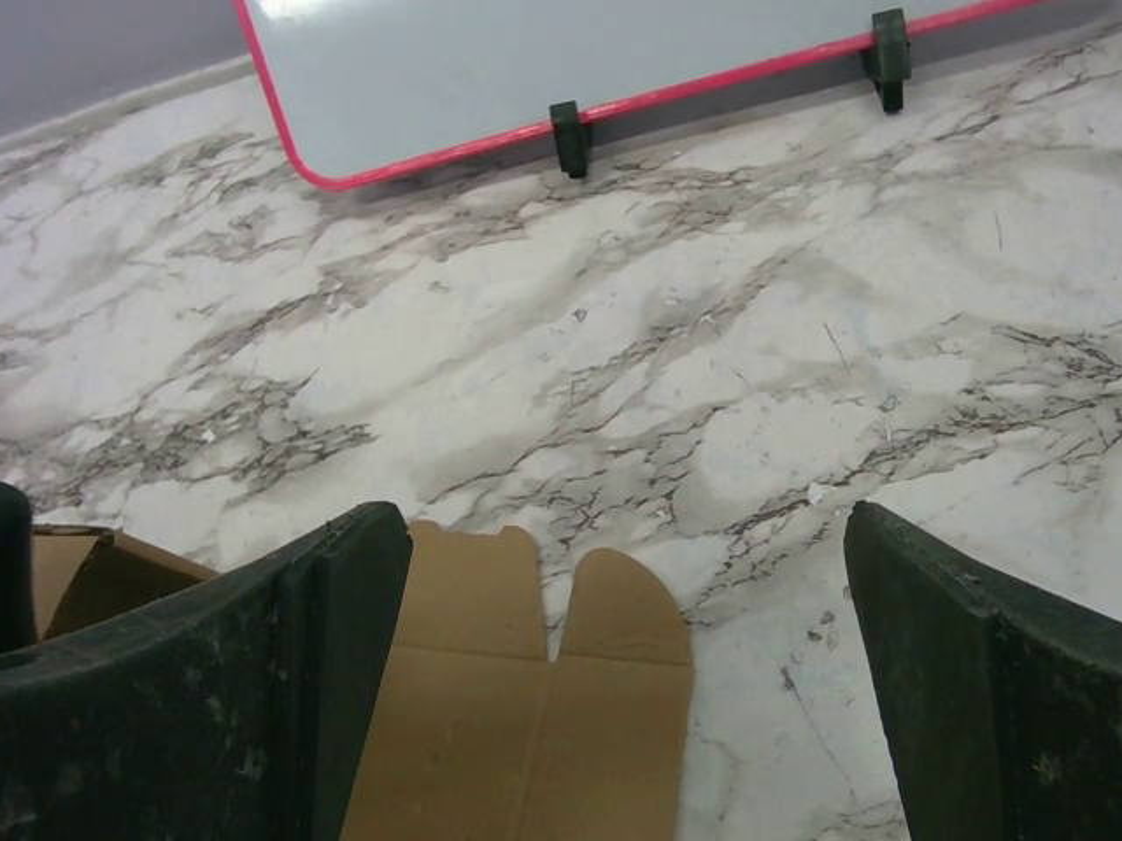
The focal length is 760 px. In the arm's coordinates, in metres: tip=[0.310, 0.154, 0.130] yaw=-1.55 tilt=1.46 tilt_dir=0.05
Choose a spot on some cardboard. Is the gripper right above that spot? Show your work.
Cardboard: at (523, 745)
Where the gripper would land: (731, 678)
Error right in the picture ≈ -0.069 m
Error up in the picture ≈ -0.017 m
Picture right, in the arm's axes = (cos(yaw), sin(yaw)) = (cos(-1.55), sin(-1.55)) = (0.021, -1.000)
Picture up, in the arm's axes = (-sin(yaw), cos(yaw)) = (1.000, 0.021)
Move = error right × picture right + error up × picture up = -0.069 × (0.021, -1.000) + (-0.017) × (1.000, 0.021) = (-0.018, 0.069) m
Goal = tip + move = (0.310, 0.154) + (-0.018, 0.069) = (0.292, 0.223) m
Distance to move = √((-0.018)² + 0.069²) = 0.071 m
Lined up (within 0.02 m)? 0.071 ≥ 0.02, so no
